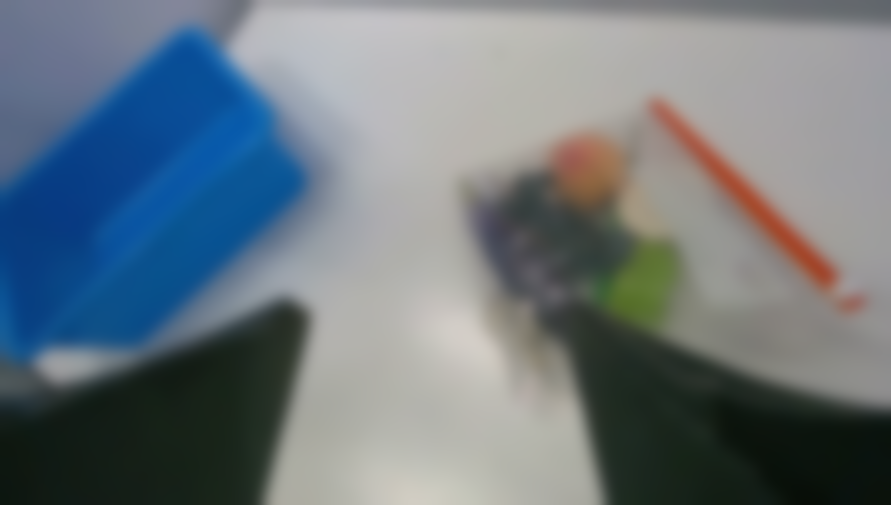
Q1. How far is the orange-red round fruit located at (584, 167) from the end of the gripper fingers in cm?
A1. 29.7 centimeters

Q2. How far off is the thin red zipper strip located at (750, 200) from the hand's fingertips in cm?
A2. 32.5 centimeters

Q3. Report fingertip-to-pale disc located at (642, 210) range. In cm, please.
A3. 26.5 centimeters

